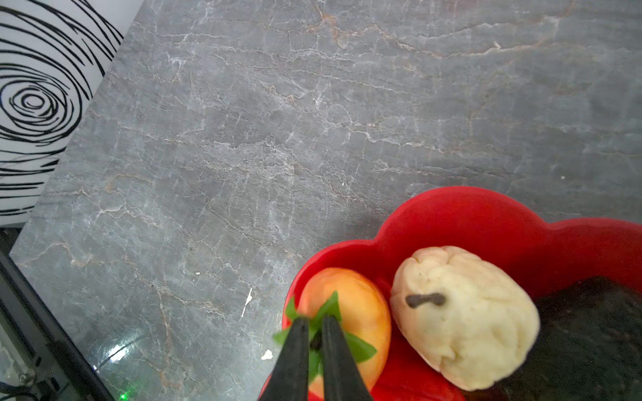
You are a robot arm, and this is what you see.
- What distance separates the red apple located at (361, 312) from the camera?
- about 105 millimeters
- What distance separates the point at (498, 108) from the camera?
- about 174 millimeters
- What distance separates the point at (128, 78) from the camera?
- about 289 millimeters
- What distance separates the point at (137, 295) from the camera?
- about 237 millimeters
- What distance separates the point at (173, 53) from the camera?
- about 275 millimeters
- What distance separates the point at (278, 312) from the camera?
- about 196 millimeters
